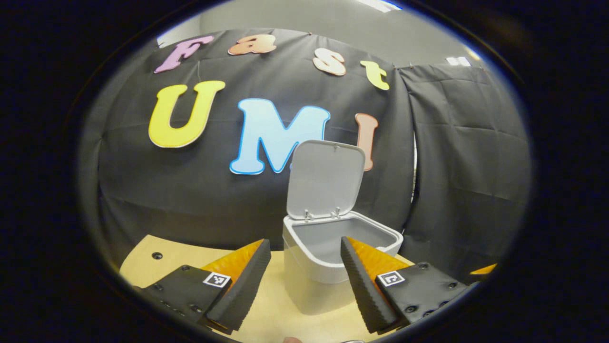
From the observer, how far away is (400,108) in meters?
0.792

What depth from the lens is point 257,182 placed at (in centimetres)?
58.0

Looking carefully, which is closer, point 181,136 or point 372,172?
point 181,136

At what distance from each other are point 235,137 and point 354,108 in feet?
1.981

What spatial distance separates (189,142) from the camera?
0.469 metres

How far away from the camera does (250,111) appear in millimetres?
530

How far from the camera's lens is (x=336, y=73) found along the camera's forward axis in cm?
63.2

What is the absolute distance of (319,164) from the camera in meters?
0.361

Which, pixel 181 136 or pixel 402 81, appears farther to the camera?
pixel 402 81

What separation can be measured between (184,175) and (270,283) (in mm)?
556

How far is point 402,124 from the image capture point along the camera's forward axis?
2.571ft

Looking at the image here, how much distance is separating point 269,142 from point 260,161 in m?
0.091

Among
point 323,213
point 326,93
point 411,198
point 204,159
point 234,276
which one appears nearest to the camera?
point 234,276

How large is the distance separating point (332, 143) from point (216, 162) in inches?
17.00

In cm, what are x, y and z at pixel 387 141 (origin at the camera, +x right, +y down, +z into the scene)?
(52.1, -23.4, 78.9)

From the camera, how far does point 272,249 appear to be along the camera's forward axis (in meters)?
0.639

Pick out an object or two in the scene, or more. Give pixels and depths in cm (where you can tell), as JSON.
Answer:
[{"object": "grey garbage bin", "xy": [309, 259], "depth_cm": 20.1}, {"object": "wooden table", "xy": [152, 272]}]

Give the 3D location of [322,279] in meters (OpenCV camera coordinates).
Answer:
(0.033, 0.181, 0.184)
